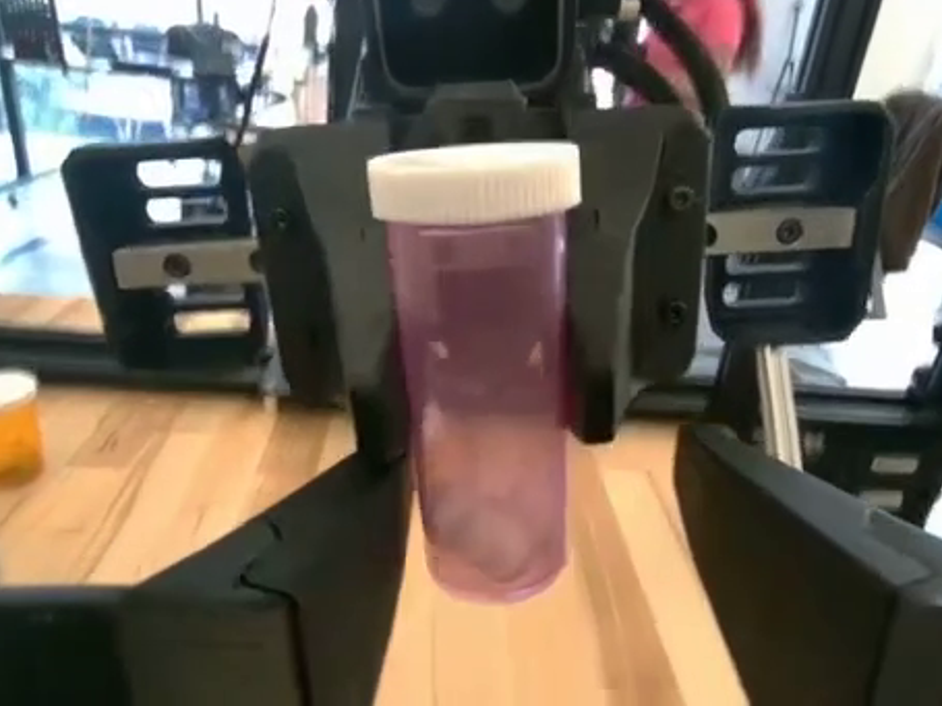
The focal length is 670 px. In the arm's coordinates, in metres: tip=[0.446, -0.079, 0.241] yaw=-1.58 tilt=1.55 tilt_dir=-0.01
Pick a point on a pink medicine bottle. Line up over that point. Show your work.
Pink medicine bottle: at (475, 199)
Going straight down, the gripper lands at: (541, 456)
Offset right in the image ≈ -0.016 m
Offset up in the image ≈ -0.018 m (measured parallel to the ground, though from here the point appears above the landing spot)
Image right, in the arm's axes = (cos(yaw), sin(yaw)) = (cos(-1.58), sin(-1.58)) = (-0.009, -1.000)
Image up, in the arm's axes = (-sin(yaw), cos(yaw)) = (1.000, -0.009)
Move = offset right × image right + offset up × image up = -0.016 × (-0.009, -1.000) + (-0.018) × (1.000, -0.009) = (-0.018, 0.016) m
Target = tip + move = (0.446, -0.079) + (-0.018, 0.016) = (0.428, -0.063) m
Length of the move = √((-0.018)² + 0.016²) = 0.024 m
Lined up before moving (within 0.02 m)? 0.024 ≥ 0.02, so no
